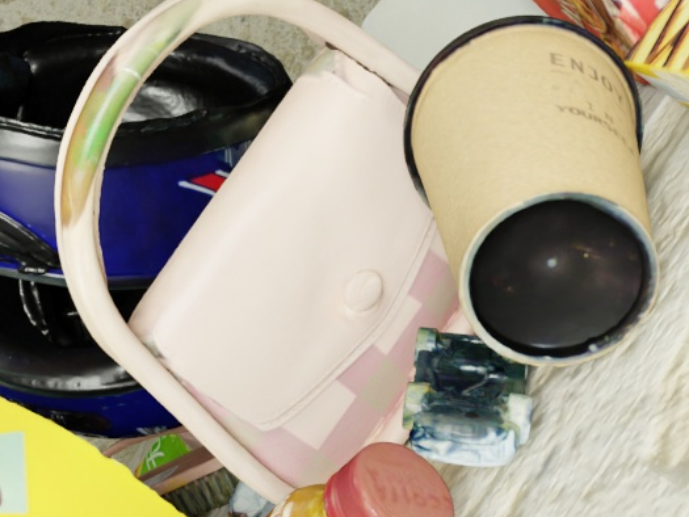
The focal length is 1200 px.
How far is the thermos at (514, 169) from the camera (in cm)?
42.4
